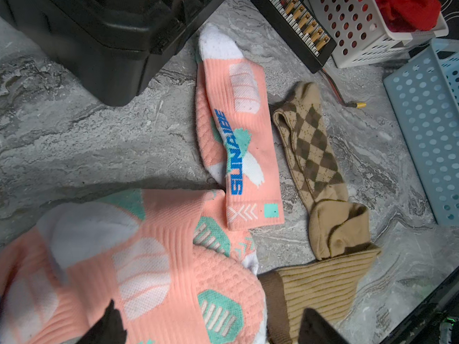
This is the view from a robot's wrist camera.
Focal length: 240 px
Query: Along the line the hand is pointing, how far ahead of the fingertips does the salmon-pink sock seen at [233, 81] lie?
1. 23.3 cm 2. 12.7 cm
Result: 1.
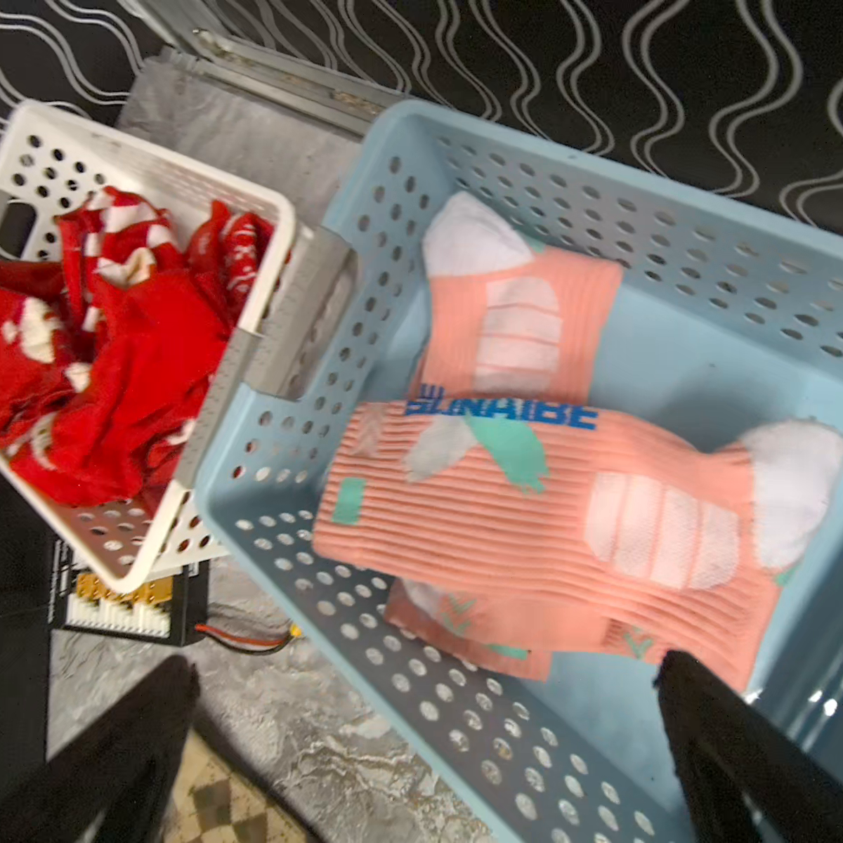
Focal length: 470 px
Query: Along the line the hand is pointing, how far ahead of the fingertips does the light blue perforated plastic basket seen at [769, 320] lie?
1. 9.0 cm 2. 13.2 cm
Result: 2.
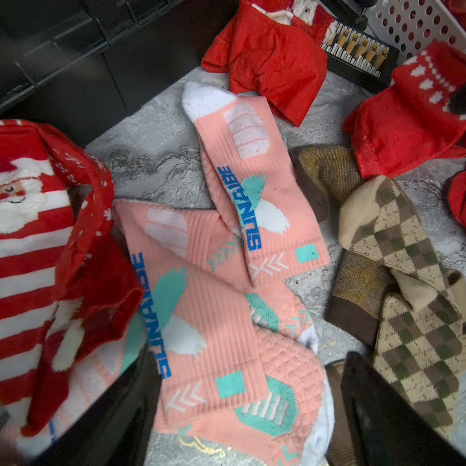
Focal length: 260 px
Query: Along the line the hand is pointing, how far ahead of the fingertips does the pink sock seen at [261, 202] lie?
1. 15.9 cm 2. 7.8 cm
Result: 1.
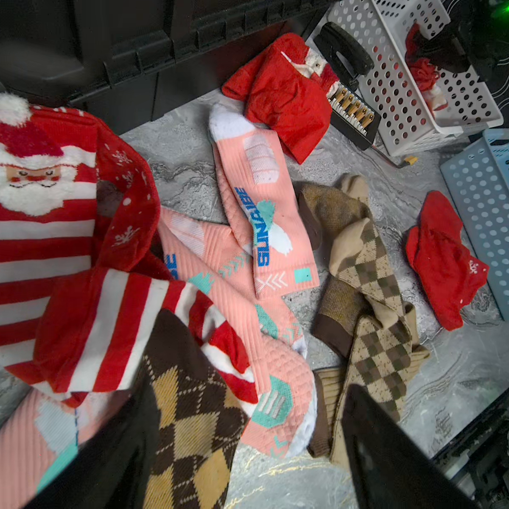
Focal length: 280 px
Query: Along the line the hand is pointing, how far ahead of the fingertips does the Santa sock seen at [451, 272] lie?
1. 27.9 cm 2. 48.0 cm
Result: 1.
